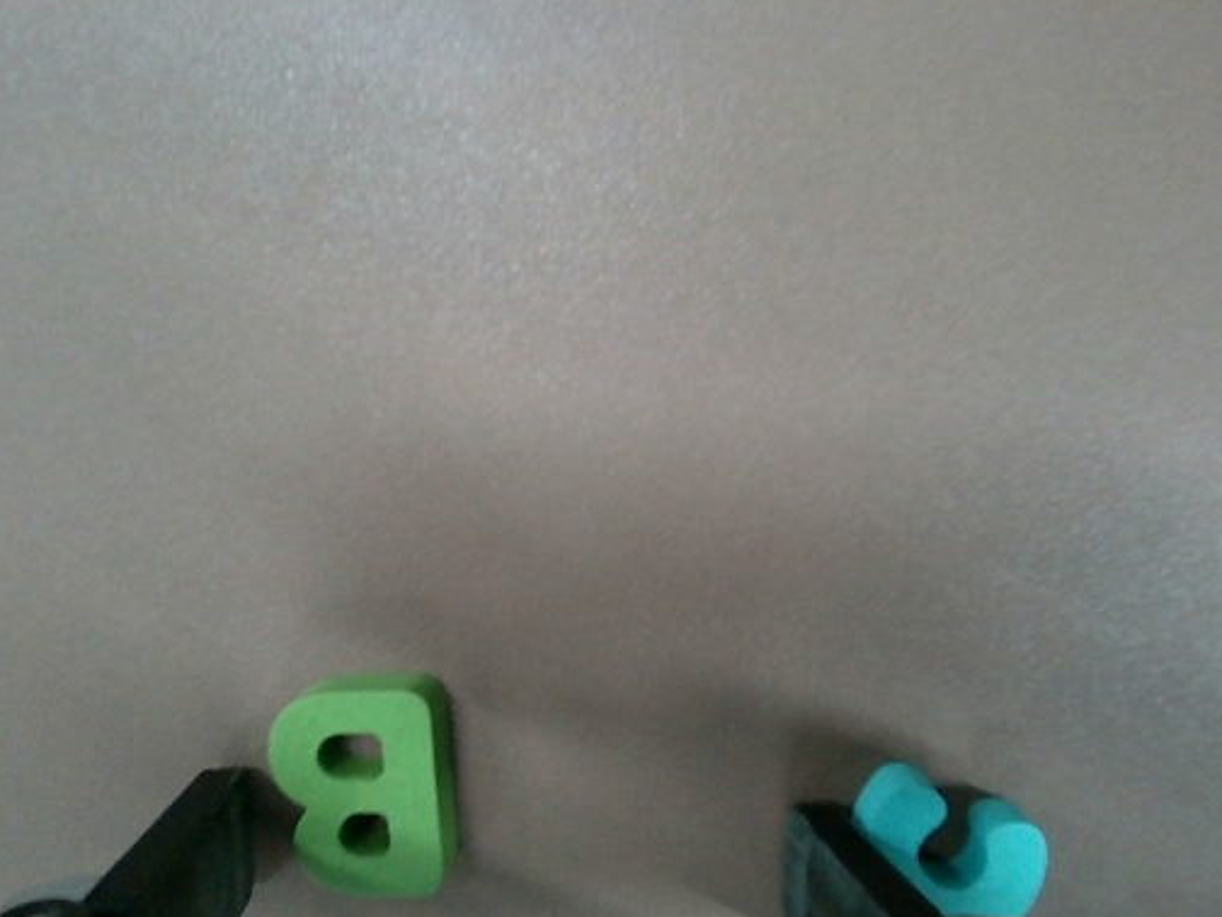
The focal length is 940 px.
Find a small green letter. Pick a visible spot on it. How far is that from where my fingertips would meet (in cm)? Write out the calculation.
Where the fingertips would meet: pixel (528, 821), depth ≈ 16.4 cm
Small green letter: pixel (362, 745), depth ≈ 14.0 cm
Ahead = object depth − fingertip depth = 14.0 − 16.4 = -2.4 cm
Right of the fingertips ≈ -2.3 cm
Down from the fingertips ≈ -2.1 cm
Distance = √(ahead² + right² + down²) = √((-2.4)² + (-2.3)² + (-2.1)²) = 3.9 cm
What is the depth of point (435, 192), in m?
0.132
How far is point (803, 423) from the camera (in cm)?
13.1
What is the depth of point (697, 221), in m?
0.129
